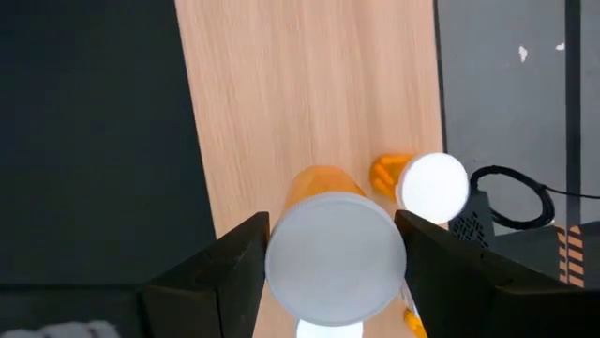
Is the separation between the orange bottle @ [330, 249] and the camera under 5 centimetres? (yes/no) no
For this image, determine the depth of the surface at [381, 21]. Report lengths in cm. about 23.3 centimetres
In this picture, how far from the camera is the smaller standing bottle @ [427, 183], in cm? about 18.7 centimetres
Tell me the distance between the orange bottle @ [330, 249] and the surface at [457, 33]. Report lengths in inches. about 53.2 inches
